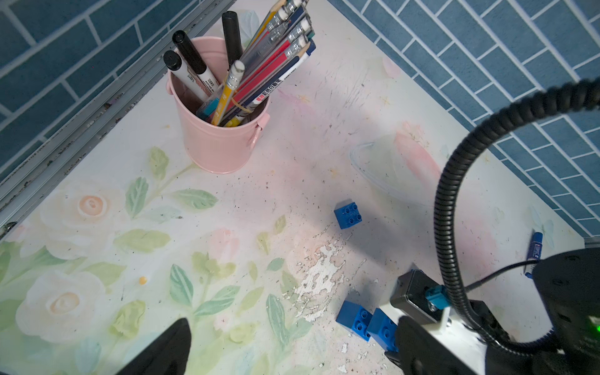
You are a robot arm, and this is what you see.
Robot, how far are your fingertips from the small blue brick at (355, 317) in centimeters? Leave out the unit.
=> 22.4
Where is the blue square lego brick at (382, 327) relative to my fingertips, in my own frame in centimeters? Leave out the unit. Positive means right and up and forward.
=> 10.5, -14.8, 9.5
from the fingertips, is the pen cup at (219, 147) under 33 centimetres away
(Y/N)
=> Y
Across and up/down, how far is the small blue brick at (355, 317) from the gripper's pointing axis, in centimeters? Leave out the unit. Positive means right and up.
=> 8.3, -16.9
